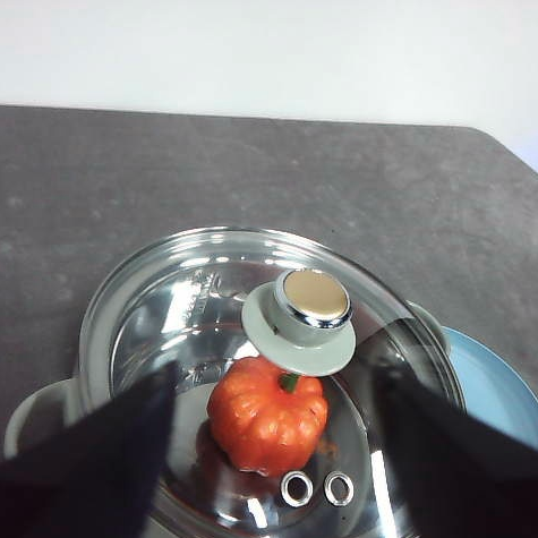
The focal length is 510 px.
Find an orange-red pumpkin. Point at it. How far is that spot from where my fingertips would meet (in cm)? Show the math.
Where the fingertips would meet: at (276, 376), depth ~ 13.3 cm
Orange-red pumpkin: at (266, 413), depth ~ 32.2 cm
Ahead = object depth - fingertip depth = 32.2 - 13.3 = 18.9 cm
Right of the fingertips ~ -0.6 cm
Down from the fingertips ~ 6.2 cm
Straight-line distance = sqrt(ahead**2 + right**2 + down**2) = sqrt(18.9**2 + (-0.6)**2 + 6.2**2) = 19.9 cm
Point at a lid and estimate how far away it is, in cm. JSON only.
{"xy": [188, 306], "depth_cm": 37.3}
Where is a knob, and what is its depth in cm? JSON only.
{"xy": [305, 315], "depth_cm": 27.2}
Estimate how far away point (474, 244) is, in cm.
75.8
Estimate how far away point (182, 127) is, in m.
0.761
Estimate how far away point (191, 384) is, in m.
0.397
